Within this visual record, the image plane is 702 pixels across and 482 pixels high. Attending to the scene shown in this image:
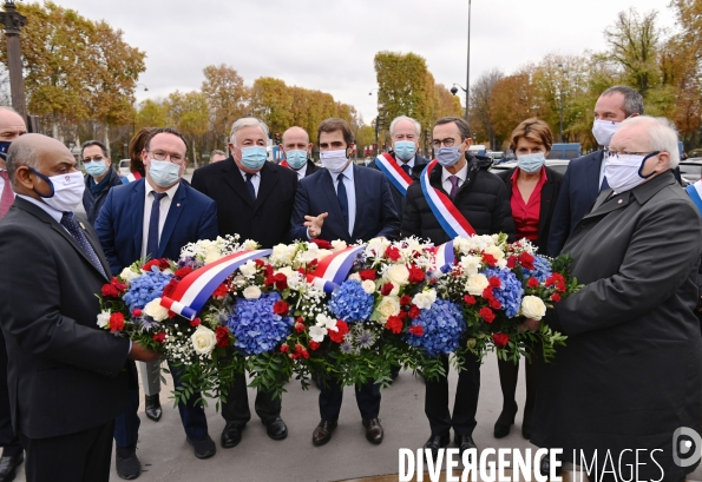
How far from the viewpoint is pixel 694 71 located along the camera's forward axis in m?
25.2

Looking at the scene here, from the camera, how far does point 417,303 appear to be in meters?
2.39

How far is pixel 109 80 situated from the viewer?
3122cm

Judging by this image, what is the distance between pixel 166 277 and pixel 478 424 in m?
2.76

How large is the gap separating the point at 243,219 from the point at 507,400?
97.0 inches

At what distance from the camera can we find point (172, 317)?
7.75 feet

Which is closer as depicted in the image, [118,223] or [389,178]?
[118,223]

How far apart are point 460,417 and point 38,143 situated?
3.05 metres

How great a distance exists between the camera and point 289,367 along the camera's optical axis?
2354 mm

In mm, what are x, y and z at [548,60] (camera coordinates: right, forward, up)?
(19083, 49851, 17483)

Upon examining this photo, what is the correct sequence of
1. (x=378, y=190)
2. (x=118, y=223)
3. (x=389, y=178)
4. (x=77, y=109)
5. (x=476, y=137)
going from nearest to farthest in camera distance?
(x=118, y=223) < (x=378, y=190) < (x=389, y=178) < (x=77, y=109) < (x=476, y=137)

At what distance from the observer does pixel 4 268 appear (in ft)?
6.79

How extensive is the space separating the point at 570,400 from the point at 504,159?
82.1 ft

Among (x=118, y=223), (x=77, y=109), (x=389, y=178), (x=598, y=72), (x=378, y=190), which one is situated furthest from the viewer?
(x=598, y=72)

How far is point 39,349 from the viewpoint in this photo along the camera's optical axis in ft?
6.90

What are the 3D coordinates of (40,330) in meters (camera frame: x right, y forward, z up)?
(-1.25, 2.08, -0.36)

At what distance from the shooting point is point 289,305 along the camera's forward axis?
2403 millimetres

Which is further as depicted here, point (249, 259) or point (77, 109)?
point (77, 109)

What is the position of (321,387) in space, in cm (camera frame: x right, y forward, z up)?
(-24, 413, -117)

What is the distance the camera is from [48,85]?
27128mm

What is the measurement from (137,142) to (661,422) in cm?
407

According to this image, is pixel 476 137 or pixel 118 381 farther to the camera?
pixel 476 137

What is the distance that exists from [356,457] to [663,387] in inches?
79.8
